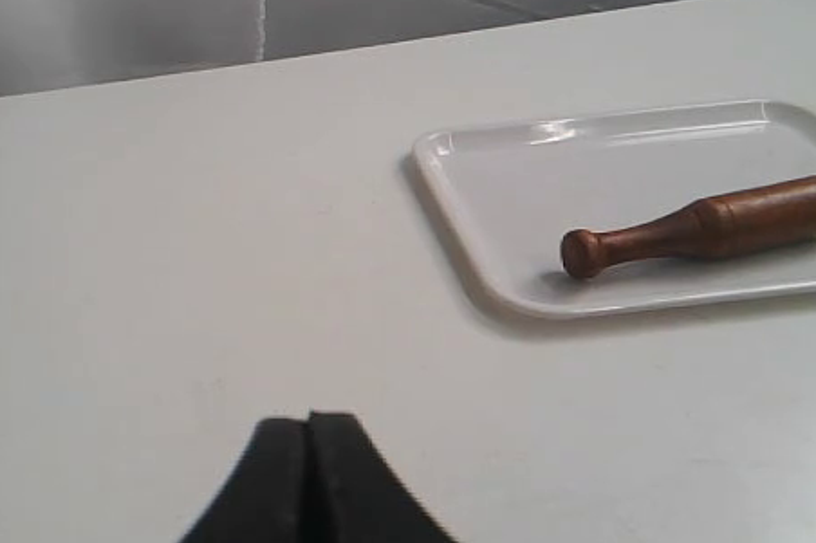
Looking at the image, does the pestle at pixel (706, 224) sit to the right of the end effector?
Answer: yes
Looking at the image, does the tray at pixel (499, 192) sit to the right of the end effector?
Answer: yes
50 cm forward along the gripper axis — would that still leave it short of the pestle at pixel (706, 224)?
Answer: no
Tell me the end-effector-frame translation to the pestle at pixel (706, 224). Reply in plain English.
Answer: Measured from the fingertips in the tool frame, the pestle at pixel (706, 224) lies 18.2 cm to the right, 4.5 cm down and 28.2 cm forward.
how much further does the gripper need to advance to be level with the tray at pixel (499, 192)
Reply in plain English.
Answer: Projected onto the approach axis, the distance from the fingertips to the tray at pixel (499, 192) comes to 36.0 cm.
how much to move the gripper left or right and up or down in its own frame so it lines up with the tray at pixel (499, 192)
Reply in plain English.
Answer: The alignment correction needed for the tray at pixel (499, 192) in the tool frame is 10.6 cm to the right and 5.1 cm down.
